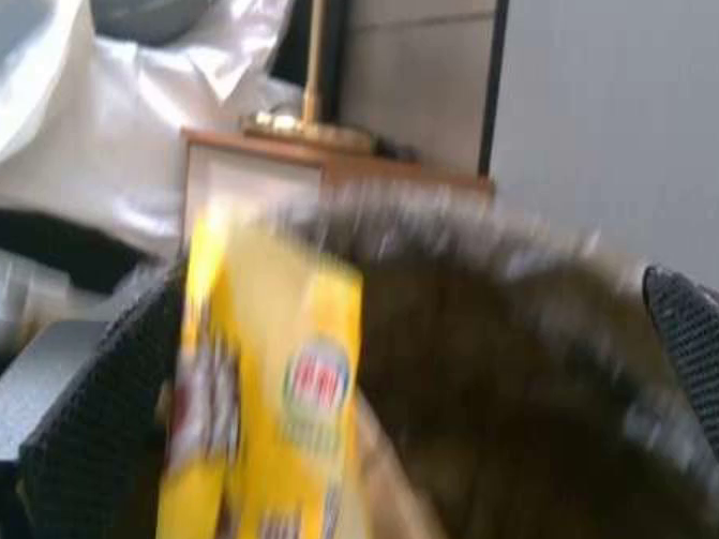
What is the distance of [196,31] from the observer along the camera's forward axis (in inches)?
31.87

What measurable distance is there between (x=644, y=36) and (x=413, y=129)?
1.075 ft

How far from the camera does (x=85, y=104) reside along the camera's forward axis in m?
0.681

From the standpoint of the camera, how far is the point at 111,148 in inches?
27.96

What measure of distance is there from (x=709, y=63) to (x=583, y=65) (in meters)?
0.115

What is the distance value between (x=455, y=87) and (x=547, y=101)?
14.0 centimetres

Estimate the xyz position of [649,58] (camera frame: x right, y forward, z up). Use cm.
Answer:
(26.9, 47.2, 14.7)

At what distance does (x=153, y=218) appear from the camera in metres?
0.760

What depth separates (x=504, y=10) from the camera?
597 millimetres

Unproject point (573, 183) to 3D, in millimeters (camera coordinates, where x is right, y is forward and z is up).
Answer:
(222, 534, 67)

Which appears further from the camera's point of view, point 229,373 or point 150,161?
point 150,161

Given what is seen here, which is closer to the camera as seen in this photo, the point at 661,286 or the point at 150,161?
the point at 661,286

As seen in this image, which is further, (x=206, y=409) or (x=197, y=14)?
(x=197, y=14)

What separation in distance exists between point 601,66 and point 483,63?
14.9 cm

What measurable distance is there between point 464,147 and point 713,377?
0.572m

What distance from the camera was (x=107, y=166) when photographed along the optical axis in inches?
27.98

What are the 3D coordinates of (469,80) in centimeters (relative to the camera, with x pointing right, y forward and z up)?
(13.8, 64.7, 17.7)

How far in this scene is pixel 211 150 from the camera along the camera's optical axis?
72.1cm

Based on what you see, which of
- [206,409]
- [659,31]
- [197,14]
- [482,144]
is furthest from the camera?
[197,14]

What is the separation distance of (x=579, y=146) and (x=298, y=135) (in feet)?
1.161

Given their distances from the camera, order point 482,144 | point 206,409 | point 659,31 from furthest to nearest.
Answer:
point 482,144
point 659,31
point 206,409

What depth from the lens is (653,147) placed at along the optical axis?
473mm

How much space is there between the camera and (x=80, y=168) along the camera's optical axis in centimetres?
69.0
